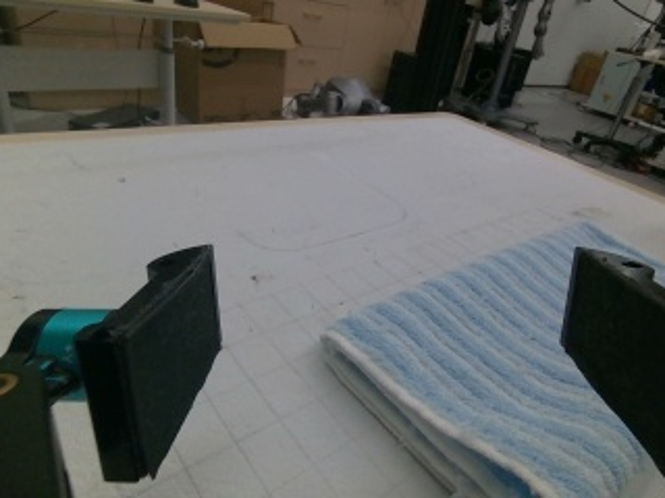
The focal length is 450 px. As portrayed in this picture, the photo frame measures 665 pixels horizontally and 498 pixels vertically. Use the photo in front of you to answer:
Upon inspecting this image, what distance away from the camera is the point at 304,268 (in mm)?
277

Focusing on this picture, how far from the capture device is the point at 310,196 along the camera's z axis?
1.215 feet

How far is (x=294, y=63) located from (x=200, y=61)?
0.77 m

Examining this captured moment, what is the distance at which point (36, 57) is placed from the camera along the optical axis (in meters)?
1.58

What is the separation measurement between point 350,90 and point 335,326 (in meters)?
2.50

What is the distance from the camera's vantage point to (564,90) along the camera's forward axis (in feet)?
15.33

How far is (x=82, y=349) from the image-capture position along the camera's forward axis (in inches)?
2.49

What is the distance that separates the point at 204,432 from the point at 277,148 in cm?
33.1

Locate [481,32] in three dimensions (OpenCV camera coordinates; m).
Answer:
(1.228, -1.795, 3.660)

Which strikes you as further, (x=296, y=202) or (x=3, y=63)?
(x=3, y=63)

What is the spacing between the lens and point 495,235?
0.37m

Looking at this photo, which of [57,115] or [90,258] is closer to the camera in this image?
[90,258]

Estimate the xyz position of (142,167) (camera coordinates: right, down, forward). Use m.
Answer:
(-0.153, -0.066, 0.365)

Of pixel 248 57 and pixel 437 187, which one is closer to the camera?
pixel 437 187

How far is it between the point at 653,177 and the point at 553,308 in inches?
132.29

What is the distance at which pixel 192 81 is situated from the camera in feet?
7.29

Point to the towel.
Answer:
(487, 351)

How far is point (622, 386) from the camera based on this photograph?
7.7cm
